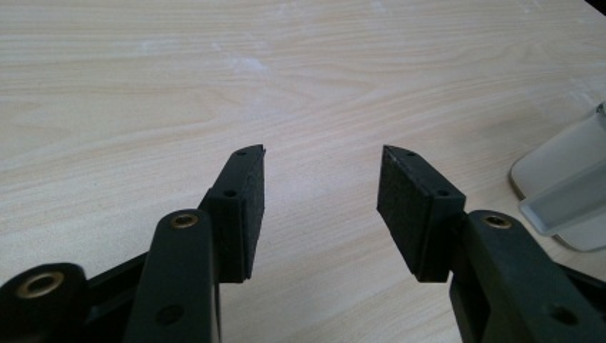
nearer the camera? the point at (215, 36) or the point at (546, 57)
the point at (215, 36)

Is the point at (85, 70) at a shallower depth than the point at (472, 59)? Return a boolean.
true

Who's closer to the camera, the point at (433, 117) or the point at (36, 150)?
the point at (36, 150)

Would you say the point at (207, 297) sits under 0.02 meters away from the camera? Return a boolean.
false

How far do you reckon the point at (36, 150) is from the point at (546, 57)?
0.464 meters

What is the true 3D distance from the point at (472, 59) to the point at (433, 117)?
0.114 meters

